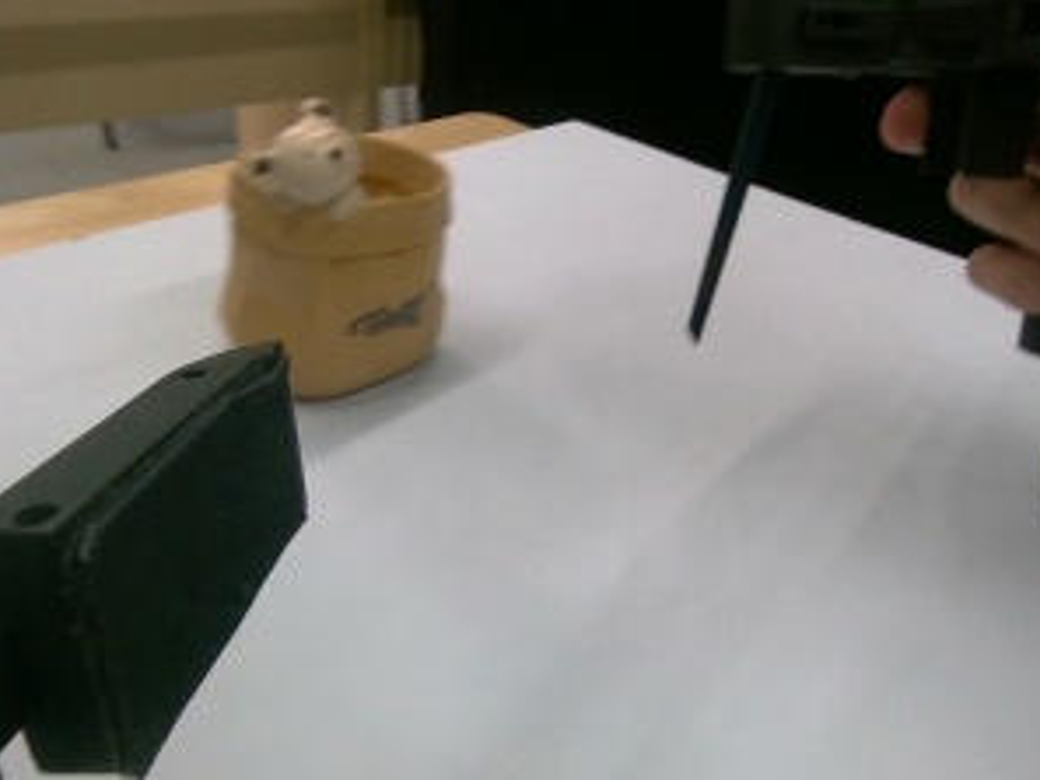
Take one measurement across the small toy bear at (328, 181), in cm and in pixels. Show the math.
True span ~ 3.1 cm
Opposite edges: (281, 134), (355, 208)
Span in the image = sqrt((355 - 281)**2 + (208 - 134)**2) = 105 px
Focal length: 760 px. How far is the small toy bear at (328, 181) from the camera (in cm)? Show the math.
Distance from the camera = focal length * true span / span in the image = 760 * 3.1 / 105 = 22.4 cm
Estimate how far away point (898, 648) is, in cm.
23.0
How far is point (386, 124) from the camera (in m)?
1.914
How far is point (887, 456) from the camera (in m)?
0.311
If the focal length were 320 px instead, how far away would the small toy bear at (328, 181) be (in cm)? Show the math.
Distance from the camera = focal length * true span / span in the image = 320 * 3.1 / 105 = 9.4 cm
